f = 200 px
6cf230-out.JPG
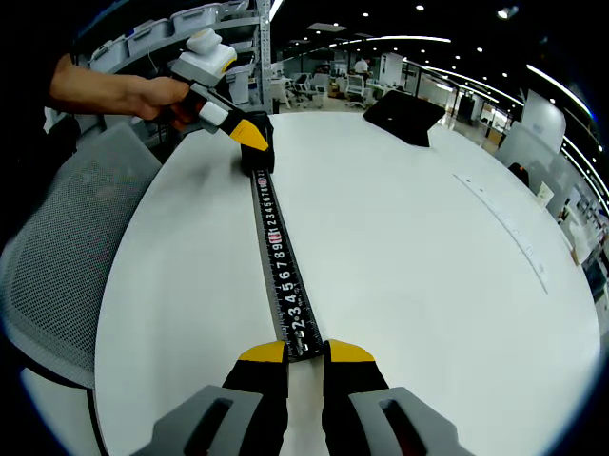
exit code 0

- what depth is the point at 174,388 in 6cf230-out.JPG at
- From the lens, the point at 174,388 in 6cf230-out.JPG is about 9.3 cm away.
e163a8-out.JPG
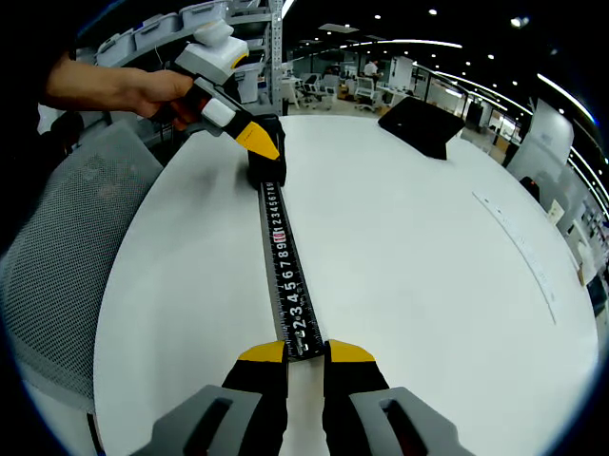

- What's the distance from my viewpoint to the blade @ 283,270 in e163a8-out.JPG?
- Seen from the camera, the blade @ 283,270 in e163a8-out.JPG lies at a depth of 14.9 cm.
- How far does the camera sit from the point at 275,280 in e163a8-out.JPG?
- The distance from the camera to the point at 275,280 in e163a8-out.JPG is 14.4 cm.
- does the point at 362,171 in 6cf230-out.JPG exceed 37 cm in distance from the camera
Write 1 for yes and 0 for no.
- 0
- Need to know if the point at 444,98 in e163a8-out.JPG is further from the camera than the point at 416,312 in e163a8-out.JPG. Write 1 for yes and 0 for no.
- 1
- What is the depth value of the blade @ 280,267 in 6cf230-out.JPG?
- The blade @ 280,267 in 6cf230-out.JPG appears at a camera distance of 15.3 cm.
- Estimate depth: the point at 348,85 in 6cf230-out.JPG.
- The scene depth at the point at 348,85 in 6cf230-out.JPG is 338.3 cm.
